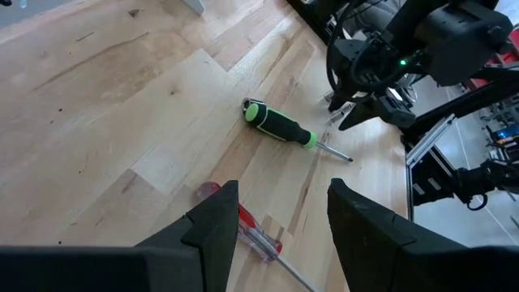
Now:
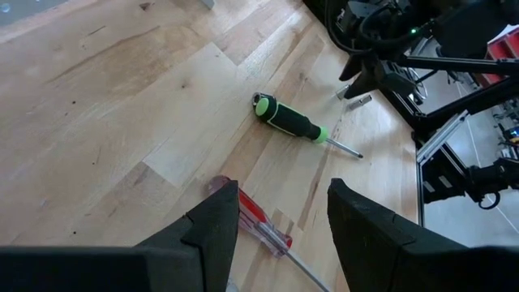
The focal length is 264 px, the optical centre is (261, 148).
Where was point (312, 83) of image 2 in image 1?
[302, 88]
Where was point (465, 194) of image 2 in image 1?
[453, 195]
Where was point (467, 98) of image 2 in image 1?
[454, 102]
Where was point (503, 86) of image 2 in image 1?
[489, 89]
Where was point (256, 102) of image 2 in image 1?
[246, 108]
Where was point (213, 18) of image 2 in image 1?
[203, 24]
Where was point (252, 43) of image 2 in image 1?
[242, 49]
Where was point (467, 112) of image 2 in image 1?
[454, 115]
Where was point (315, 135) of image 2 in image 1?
[305, 139]
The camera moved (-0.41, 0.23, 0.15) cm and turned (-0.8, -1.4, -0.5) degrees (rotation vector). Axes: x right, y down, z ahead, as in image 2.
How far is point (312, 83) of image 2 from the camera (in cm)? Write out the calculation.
In image 1: (302, 88)
Lens distortion: small
Without the rotation = (302, 88) rotated by (0.8, 1.4, 0.5) degrees = (309, 84)
Disparity in x = 309 - 312 = -3 px, too small to triangulate
Depth ≈ 43.7 cm
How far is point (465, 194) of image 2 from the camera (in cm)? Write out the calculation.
In image 1: (453, 195)
Lens distortion: small
Without the rotation = (453, 195) rotated by (0.8, 1.4, 0.5) degrees = (462, 194)
Disparity in x = 462 - 465 = -3 px, too small to triangulate
Depth ≈ 70.2 cm
